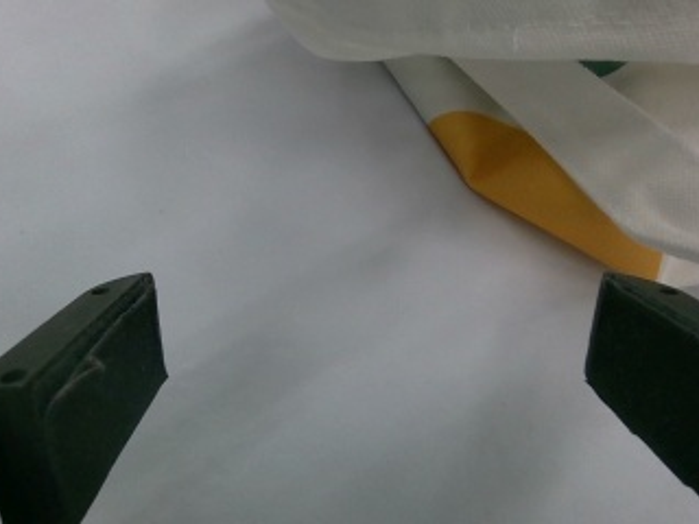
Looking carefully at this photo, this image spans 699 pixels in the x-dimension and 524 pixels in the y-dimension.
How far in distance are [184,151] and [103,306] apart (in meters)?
0.098

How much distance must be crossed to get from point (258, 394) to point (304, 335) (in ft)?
0.073

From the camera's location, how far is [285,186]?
0.536 feet

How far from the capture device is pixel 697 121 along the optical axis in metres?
0.127

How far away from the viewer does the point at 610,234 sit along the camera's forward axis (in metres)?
0.160

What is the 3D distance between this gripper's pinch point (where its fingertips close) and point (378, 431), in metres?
0.052

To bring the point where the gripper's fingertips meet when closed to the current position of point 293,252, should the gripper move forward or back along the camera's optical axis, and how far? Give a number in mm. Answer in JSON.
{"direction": "forward", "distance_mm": 43}

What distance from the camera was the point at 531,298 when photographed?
0.556ft

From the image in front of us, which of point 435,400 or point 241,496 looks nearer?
point 241,496

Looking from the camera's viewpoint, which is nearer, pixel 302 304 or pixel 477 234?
pixel 302 304

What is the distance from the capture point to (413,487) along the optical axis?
0.138 metres

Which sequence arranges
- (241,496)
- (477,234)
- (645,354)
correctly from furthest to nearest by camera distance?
(477,234)
(241,496)
(645,354)

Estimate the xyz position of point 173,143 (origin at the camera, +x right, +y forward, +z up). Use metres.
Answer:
(-0.061, 0.160, 0.041)

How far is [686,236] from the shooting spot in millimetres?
113

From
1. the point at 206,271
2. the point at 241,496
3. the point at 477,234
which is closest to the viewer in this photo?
the point at 241,496

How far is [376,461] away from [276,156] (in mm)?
106

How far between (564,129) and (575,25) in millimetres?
47

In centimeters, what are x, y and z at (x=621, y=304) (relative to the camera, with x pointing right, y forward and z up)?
(4.8, 8.6, -0.8)

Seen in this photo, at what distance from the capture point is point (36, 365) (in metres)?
0.058

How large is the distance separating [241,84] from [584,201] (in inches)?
4.98

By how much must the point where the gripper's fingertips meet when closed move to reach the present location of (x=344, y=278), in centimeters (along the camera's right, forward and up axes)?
(-0.6, 4.3, 0.1)

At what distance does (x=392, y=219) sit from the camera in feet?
0.552

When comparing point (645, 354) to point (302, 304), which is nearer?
point (645, 354)

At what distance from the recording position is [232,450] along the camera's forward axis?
0.130 m

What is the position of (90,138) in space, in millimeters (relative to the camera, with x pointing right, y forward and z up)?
(-87, 153, 41)

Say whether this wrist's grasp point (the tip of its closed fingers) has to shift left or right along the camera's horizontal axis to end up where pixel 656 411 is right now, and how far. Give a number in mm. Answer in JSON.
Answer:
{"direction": "right", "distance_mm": 46}

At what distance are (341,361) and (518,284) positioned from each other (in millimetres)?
70
